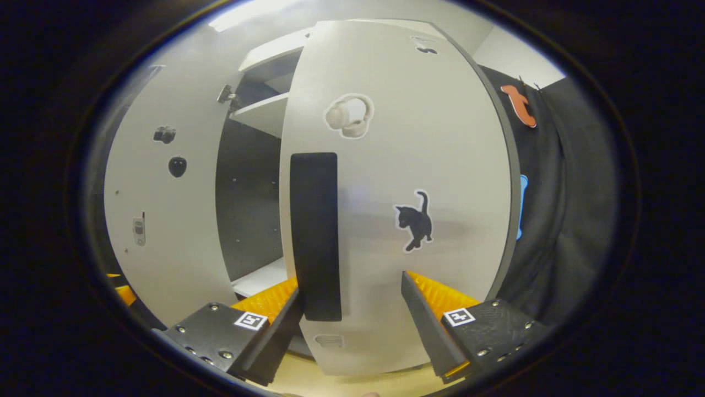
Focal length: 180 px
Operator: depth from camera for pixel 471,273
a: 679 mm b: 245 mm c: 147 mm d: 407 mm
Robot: c
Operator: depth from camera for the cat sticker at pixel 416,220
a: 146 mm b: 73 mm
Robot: a
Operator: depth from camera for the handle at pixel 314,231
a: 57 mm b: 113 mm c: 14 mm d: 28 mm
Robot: b
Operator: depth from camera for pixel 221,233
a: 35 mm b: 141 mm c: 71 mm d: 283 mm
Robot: d
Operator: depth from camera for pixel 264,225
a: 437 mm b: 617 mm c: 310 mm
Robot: a
